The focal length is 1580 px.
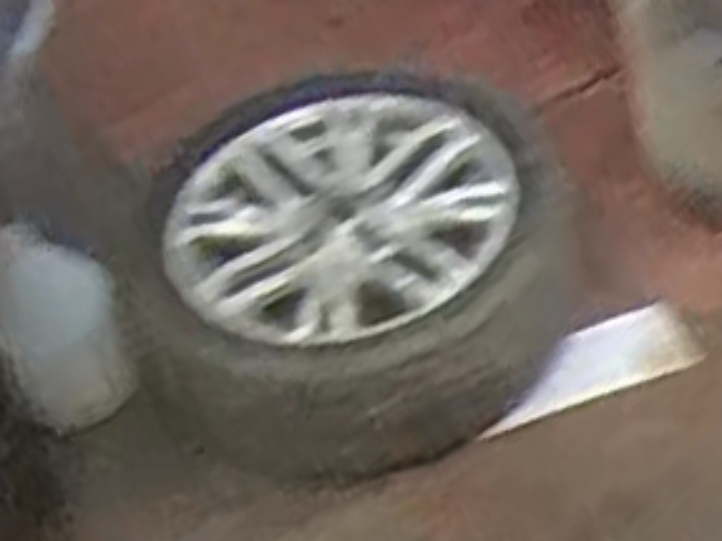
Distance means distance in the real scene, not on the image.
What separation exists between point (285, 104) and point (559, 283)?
0.43 metres

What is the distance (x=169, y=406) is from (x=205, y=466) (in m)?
0.08

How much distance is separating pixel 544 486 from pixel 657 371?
227 millimetres

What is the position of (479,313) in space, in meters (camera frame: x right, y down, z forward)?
(0.136, 0.049, 1.812)

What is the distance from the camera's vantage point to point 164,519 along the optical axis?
1.75 meters

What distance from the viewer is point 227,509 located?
1.76 metres

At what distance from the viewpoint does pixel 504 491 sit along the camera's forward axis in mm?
1789

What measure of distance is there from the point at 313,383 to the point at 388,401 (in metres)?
0.09

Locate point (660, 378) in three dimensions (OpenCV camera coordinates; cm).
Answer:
(35.6, 12.9, 186.1)

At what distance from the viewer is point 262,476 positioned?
1.77 metres

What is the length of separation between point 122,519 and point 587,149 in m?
0.73

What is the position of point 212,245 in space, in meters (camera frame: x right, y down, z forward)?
(-0.176, -0.030, 1.910)

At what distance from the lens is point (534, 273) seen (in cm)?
185.0

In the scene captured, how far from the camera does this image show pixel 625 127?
205.1 cm

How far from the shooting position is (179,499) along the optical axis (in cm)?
175.3

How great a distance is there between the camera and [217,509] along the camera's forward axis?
1.76 m

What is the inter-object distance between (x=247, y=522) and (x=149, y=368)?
7.99 inches

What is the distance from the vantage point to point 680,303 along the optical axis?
6.438 ft
